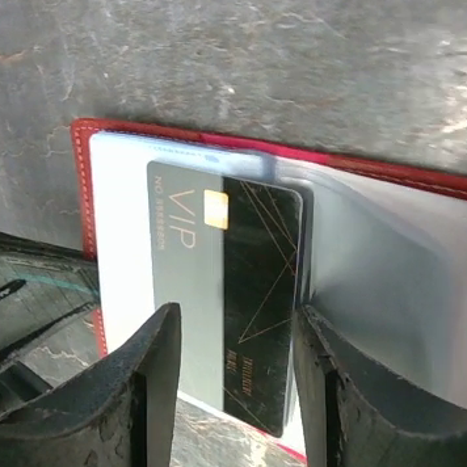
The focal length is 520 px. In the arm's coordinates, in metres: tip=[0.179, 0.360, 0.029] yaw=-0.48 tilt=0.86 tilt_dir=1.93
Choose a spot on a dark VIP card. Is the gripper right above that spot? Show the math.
Dark VIP card: at (226, 234)
Where the gripper would land: (252, 307)
Offset right in the picture ≈ -0.008 m
Offset up in the picture ≈ 0.022 m
Picture right, in the arm's axes = (cos(yaw), sin(yaw)) = (cos(-0.48), sin(-0.48)) = (0.887, -0.462)
Picture up, in the arm's axes = (-sin(yaw), cos(yaw)) = (0.462, 0.887)
Move = offset right × picture right + offset up × picture up = -0.008 × (0.887, -0.462) + 0.022 × (0.462, 0.887) = (0.003, 0.023) m
Target = tip + move = (0.179, 0.360) + (0.003, 0.023) = (0.182, 0.383) m
Distance to move = √(0.003² + 0.023²) = 0.023 m
Lined up (within 0.02 m)? 0.023 ≥ 0.02, so no
